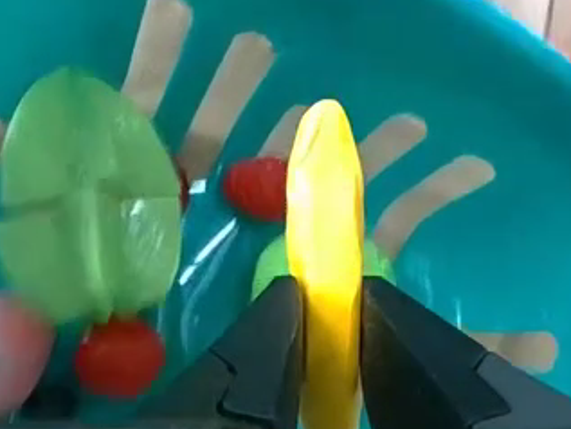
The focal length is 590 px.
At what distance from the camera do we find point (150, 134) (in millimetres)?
176

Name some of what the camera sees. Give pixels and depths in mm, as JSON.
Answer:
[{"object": "tupperware", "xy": [525, 91], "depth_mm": 149}]

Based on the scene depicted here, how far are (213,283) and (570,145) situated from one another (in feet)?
0.39

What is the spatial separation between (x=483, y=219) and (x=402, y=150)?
38 millimetres

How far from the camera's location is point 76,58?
0.17 metres

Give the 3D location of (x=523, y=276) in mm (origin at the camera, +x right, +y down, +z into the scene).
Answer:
(80, 21, 196)

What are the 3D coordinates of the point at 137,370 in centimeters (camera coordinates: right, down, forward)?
(-4.3, 4.5, 16.9)

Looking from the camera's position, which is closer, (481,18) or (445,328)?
(445,328)

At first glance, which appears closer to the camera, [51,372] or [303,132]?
[303,132]

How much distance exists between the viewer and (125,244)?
0.516ft

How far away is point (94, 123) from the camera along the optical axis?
0.17m

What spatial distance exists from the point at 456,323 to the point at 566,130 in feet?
0.29

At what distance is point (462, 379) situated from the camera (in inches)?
2.65

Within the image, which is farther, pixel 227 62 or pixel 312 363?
pixel 227 62

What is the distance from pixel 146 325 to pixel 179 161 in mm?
59

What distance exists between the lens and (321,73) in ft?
0.55

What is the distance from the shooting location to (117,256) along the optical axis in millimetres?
156

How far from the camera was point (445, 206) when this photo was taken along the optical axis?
205 millimetres
